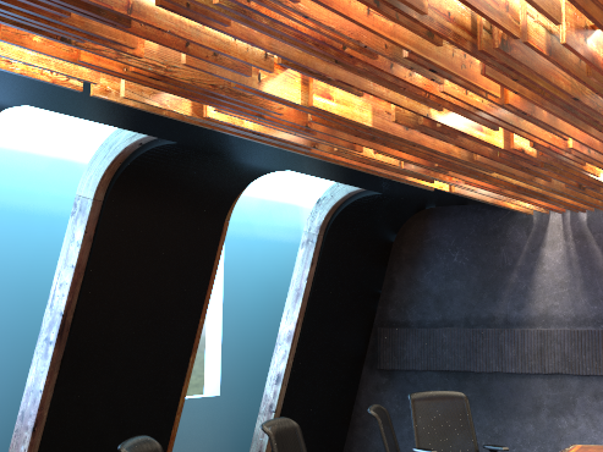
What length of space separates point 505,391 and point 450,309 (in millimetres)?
1035

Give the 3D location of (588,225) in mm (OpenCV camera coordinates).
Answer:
(2970, -6, 11037)

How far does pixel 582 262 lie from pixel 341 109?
18.9 ft

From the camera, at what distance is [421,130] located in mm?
6449

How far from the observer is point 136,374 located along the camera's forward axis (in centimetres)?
883

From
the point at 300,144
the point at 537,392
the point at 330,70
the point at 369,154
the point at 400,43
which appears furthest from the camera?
the point at 537,392

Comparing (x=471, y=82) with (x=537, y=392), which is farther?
(x=537, y=392)

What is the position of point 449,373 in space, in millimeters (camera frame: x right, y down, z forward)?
(1592, 1565, 11703)

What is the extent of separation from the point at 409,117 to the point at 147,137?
2282 mm

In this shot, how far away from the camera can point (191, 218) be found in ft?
29.3

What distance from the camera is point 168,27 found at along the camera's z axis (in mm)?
4330

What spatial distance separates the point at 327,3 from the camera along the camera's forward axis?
12.8ft

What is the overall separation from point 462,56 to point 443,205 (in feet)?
22.5

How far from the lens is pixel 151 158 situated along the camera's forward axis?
803cm

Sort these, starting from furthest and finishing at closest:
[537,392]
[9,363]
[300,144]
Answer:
1. [537,392]
2. [9,363]
3. [300,144]

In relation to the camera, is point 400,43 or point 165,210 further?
point 165,210

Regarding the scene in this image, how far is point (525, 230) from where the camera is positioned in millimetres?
11387

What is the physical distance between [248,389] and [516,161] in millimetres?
5081

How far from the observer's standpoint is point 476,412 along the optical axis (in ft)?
37.8

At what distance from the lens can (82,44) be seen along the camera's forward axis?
4.61m

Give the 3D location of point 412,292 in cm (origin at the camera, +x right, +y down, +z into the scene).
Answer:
(124, 73, 1200)

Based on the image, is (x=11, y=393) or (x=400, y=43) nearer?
(x=400, y=43)

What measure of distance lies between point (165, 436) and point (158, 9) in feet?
18.9
